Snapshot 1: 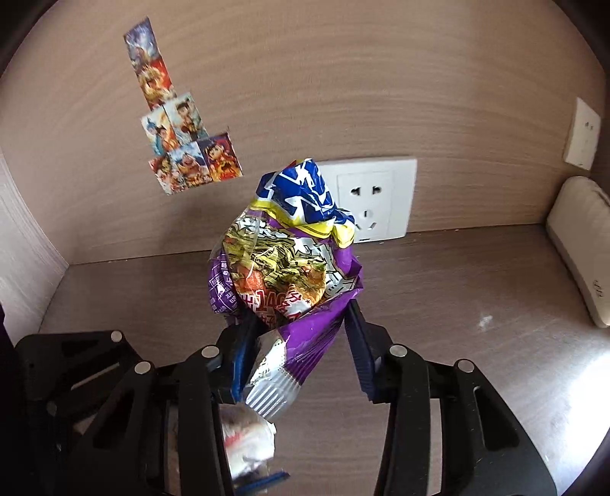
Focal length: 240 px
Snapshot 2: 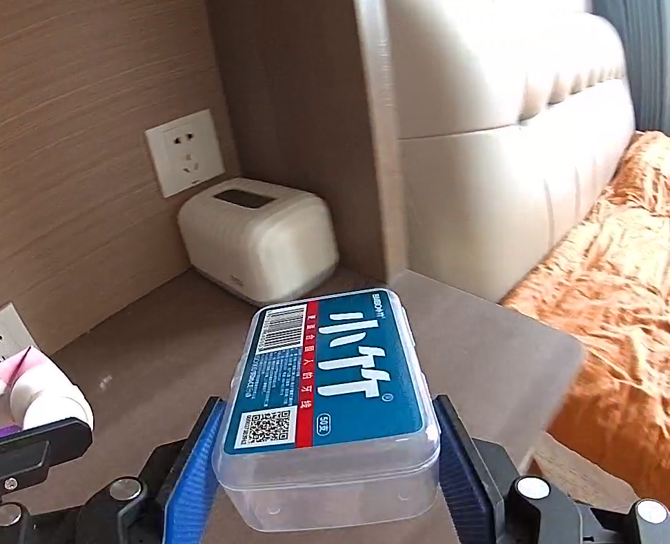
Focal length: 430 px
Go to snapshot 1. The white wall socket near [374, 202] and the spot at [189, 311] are 8in apart.
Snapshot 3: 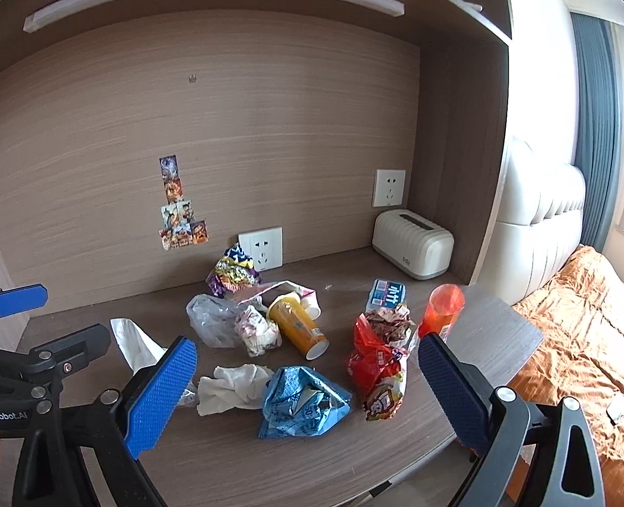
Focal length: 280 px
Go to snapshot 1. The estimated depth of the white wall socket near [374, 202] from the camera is 8in.
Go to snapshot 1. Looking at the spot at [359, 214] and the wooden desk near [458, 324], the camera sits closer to the wooden desk near [458, 324].
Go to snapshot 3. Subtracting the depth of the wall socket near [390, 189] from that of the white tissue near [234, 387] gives -13in.
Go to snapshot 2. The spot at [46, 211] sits 14in from the camera.
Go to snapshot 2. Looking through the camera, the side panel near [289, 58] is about 15in away.
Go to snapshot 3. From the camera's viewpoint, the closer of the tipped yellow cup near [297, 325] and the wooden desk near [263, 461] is the wooden desk.
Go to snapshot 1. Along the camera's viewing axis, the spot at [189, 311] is 8in out.
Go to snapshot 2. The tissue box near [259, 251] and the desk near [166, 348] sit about 5in from each other.
